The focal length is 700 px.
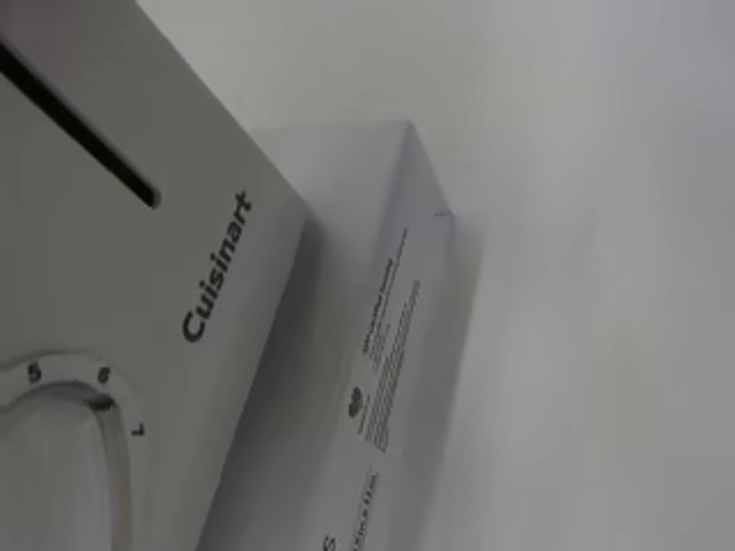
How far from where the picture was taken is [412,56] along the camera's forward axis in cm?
33.4

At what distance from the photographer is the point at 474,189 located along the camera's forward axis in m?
0.281

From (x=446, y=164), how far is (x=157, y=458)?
0.580 ft

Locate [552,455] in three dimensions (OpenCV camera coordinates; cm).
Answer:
(5.7, 5.6, 21.9)

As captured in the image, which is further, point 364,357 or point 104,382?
point 364,357

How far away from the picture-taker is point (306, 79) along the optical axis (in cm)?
35.4

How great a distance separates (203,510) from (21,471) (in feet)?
0.189

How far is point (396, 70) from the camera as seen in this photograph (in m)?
0.333

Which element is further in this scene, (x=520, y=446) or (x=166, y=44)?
(x=520, y=446)

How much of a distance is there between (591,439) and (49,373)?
0.514ft

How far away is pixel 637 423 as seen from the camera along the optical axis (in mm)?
215

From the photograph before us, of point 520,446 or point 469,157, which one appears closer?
point 520,446

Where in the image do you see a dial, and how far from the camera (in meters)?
(51, 458), 0.138 meters

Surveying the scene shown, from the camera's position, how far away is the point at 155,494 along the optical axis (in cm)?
16.5

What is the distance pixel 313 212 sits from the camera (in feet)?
0.741

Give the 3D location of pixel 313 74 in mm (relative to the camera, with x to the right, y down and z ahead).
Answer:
(-29, -102, 354)

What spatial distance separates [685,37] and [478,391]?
0.166 meters

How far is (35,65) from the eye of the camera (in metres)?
0.136
